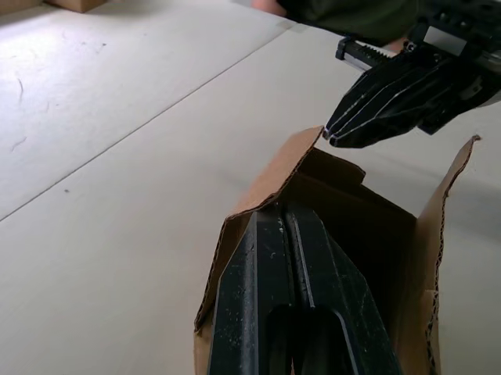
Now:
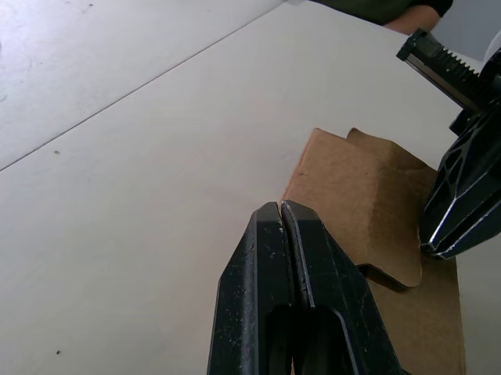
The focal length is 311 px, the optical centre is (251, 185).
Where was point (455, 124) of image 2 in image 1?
moved
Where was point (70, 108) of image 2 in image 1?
[81, 147]
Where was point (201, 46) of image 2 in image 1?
[205, 79]
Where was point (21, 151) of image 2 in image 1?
[35, 191]
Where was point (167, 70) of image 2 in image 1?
[172, 105]
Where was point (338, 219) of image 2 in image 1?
hidden
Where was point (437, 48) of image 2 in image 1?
moved
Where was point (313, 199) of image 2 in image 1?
hidden
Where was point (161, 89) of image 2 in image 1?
[166, 124]
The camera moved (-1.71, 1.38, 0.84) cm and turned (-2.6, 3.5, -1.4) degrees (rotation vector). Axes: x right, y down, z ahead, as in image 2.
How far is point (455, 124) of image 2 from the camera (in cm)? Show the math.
In image 1: it moved, so can't triangulate
Depth: about 14.9 cm
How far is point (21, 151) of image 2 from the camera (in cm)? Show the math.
In image 1: (35, 191)
Lens distortion: small
Corrected for the turn = (35, 191) rotated by (2.6, -3.5, 1.4) degrees = (6, 171)
Disparity in y = 171 - 151 = 20 px
Pixels from centre = 171 - 185 = -14 px
Depth = (focal length * move down - pixels from centre * move ahead) / disparity = (311 * 1.38 - (-14) * 0.84) / 20 = (429.18 - (-11.76)) / 20 = 440.94 / 20 = 22.0 cm
